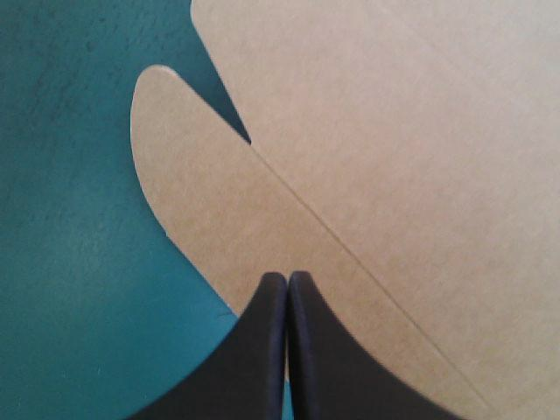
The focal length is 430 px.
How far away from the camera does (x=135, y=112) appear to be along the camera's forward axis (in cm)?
33.9

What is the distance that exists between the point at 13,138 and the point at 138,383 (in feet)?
0.710

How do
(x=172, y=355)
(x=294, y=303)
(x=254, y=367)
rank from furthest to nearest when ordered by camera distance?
1. (x=172, y=355)
2. (x=294, y=303)
3. (x=254, y=367)

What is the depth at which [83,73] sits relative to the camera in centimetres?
34.8

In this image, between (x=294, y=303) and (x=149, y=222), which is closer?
(x=294, y=303)

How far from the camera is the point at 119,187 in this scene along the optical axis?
33.5cm

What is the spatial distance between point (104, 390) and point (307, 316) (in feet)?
0.945

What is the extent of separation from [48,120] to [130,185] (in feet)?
0.292

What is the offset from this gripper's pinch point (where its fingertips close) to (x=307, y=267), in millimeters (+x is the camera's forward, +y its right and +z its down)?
(161, 17, 19)

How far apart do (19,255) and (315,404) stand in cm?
35.0

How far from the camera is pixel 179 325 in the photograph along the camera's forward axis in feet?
1.038

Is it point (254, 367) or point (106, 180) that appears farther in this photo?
point (106, 180)

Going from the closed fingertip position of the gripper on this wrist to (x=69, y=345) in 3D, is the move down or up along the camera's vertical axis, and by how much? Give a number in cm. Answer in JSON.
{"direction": "down", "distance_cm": 8.5}

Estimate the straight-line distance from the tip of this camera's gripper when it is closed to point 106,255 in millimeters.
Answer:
249

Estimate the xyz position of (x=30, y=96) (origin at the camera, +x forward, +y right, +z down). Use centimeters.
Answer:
(35.3, -20.1, -7.5)

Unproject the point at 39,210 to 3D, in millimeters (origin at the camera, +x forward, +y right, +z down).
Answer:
(344, -188, 16)

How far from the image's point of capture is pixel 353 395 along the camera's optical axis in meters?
0.065

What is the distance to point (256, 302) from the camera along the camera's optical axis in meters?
0.099

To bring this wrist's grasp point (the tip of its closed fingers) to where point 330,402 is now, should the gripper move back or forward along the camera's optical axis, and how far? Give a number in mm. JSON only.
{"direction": "back", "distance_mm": 60}

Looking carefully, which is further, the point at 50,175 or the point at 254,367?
the point at 50,175

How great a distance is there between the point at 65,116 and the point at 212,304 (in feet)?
0.622

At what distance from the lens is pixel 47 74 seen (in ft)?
1.156

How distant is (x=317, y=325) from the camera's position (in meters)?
0.089

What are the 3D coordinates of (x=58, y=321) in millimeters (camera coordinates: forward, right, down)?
(332, -168, 100)

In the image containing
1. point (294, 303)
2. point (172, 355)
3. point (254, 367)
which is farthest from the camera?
point (172, 355)

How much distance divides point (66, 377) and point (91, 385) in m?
0.021

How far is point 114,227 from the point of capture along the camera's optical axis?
0.333m
